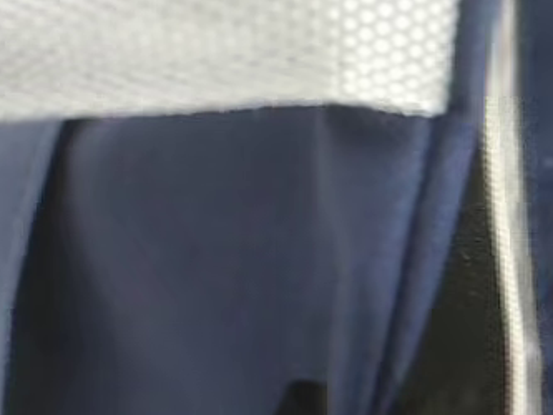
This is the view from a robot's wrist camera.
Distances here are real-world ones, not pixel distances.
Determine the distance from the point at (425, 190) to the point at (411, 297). 0.014m
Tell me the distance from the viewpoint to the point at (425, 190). 0.103m
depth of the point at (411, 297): 0.102m
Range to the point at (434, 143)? 0.104m
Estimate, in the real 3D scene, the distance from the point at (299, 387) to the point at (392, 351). 0.018m
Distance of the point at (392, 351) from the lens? 0.103m
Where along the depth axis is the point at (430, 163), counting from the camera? 0.103m
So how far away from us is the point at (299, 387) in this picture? 0.114m
